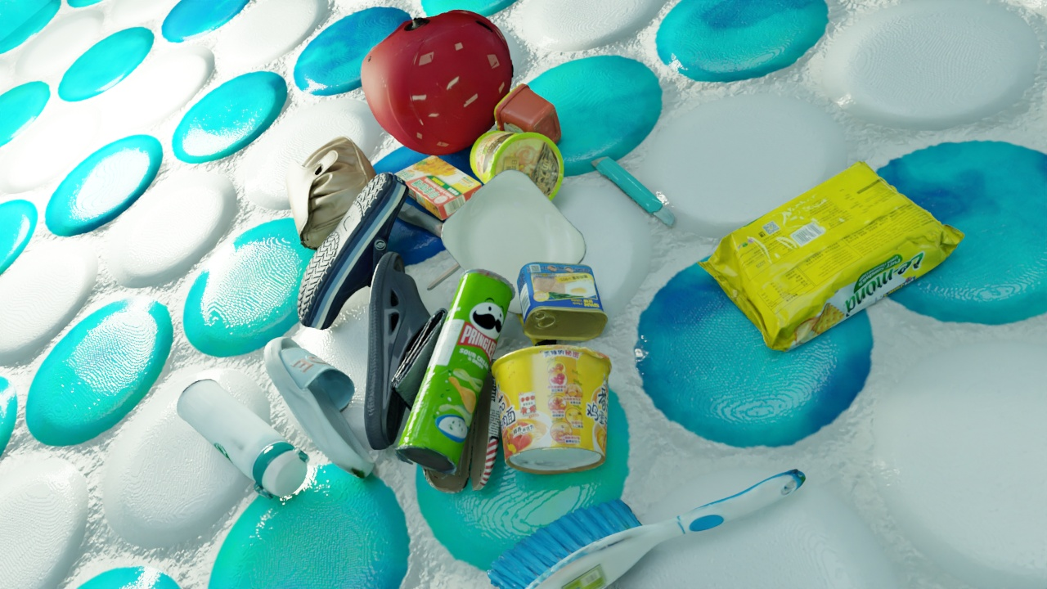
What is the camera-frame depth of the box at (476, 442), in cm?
88.1
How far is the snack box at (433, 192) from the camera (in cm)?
114.3
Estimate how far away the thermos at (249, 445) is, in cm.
98.2
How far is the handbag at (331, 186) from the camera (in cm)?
119.1
